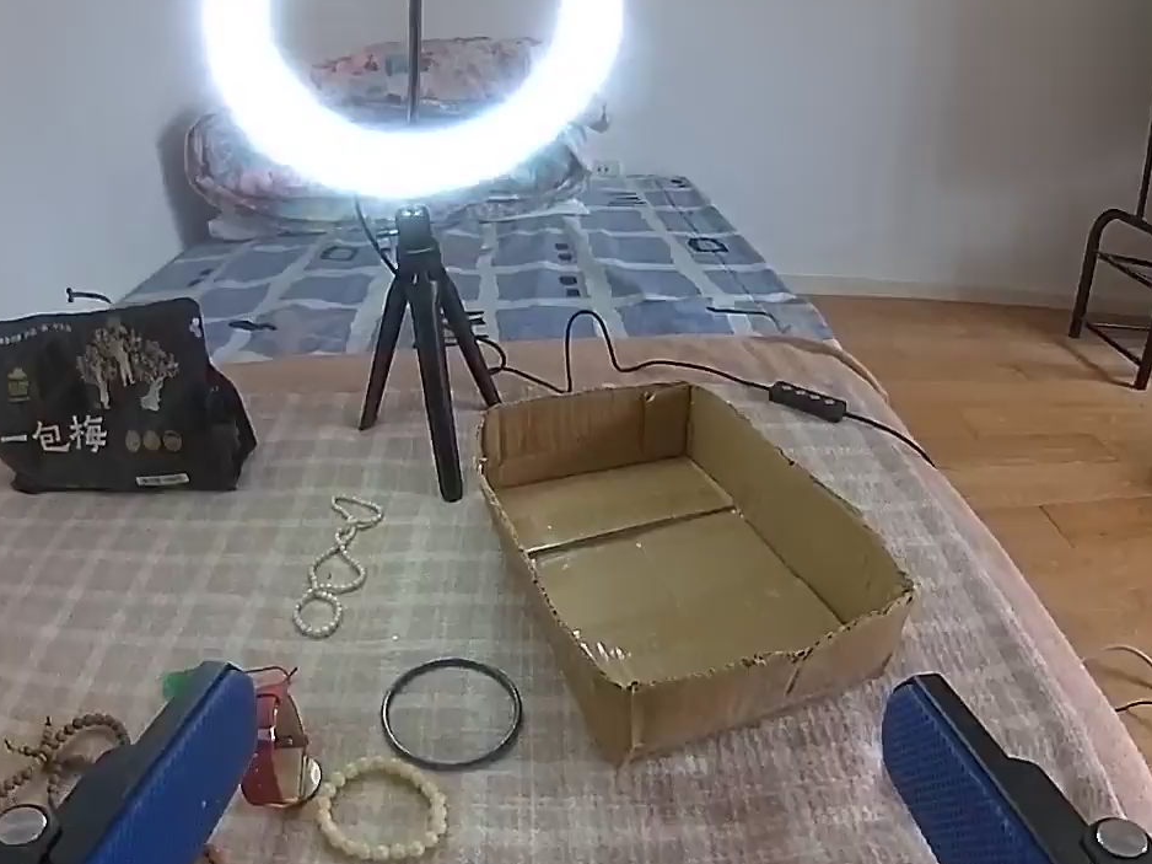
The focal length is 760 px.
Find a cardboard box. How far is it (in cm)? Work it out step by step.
Position in the image: (711, 590)
Endpoints: (540, 602), (821, 483)
Span in the image = √((821 − 540)² + (602 − 483)²) = 305 px
Actual span ≈ 17.8 cm
Depth = focal length × actual span / span in the image = 760 × 17.8 / 305 = 44.4 cm
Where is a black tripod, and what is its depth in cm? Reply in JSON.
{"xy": [424, 290], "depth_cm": 52.1}
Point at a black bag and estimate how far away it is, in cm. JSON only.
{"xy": [111, 401], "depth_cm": 50.9}
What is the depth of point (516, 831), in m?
0.303
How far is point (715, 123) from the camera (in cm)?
167.5
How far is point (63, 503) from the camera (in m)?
0.515
